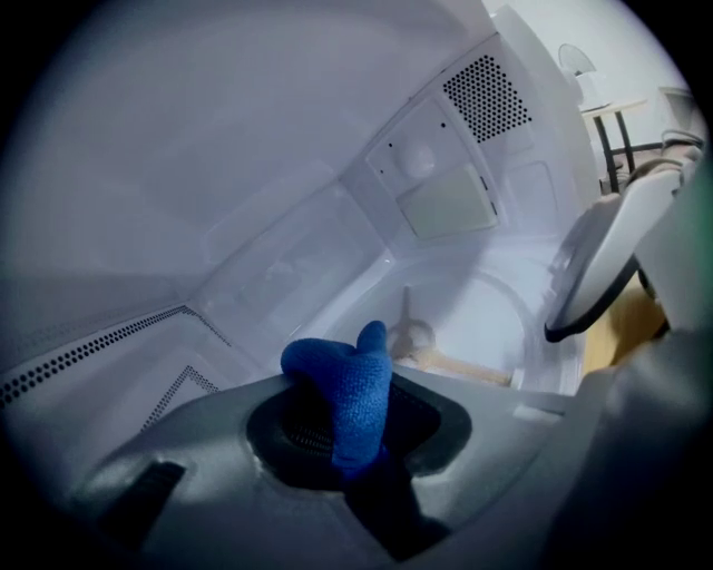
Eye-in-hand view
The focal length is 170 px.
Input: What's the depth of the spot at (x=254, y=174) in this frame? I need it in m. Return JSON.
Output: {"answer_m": 0.121}
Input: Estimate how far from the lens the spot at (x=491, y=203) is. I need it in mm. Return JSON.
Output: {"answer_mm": 125}
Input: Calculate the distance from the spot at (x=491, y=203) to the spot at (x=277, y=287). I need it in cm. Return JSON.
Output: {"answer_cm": 27.6}
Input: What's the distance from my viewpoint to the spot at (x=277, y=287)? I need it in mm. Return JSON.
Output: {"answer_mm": 230}
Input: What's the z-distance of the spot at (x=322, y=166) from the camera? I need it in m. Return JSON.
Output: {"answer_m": 0.182}
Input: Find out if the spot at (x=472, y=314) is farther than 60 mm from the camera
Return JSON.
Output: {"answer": true}
